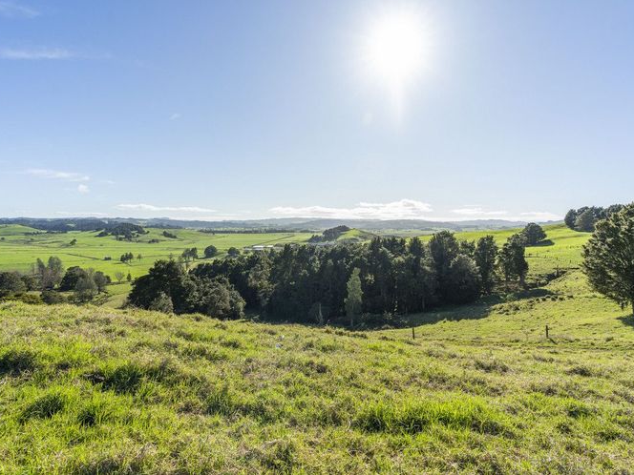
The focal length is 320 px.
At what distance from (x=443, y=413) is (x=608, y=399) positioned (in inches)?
247

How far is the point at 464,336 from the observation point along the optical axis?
4219 cm

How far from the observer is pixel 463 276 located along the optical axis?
70.4 m

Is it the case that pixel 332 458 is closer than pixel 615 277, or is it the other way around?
pixel 332 458

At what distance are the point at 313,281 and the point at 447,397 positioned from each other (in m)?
71.9

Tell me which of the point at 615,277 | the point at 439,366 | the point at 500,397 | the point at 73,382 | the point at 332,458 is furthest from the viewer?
the point at 615,277

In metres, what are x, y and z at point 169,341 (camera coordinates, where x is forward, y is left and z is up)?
(10.75, 4.92, -3.51)

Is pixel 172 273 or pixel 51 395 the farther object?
pixel 172 273

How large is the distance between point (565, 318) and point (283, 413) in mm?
50650

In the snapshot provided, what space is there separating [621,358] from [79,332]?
28.8 metres

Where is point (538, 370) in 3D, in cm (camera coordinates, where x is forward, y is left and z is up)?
(1242, -867, -522)

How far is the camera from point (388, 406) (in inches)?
281

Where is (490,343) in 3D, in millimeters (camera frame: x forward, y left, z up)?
(31486, -17139, -10575)

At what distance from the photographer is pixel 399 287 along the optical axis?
2854 inches

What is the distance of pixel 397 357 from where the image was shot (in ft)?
41.4

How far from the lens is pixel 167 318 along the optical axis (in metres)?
16.2

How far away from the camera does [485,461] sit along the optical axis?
218 inches

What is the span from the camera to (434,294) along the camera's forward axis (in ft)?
240

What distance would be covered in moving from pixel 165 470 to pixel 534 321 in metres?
52.4

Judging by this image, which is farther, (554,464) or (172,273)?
(172,273)

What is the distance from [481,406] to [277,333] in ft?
34.5

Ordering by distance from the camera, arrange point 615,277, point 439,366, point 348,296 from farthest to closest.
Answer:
point 348,296 → point 615,277 → point 439,366

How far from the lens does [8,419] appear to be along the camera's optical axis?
563 centimetres
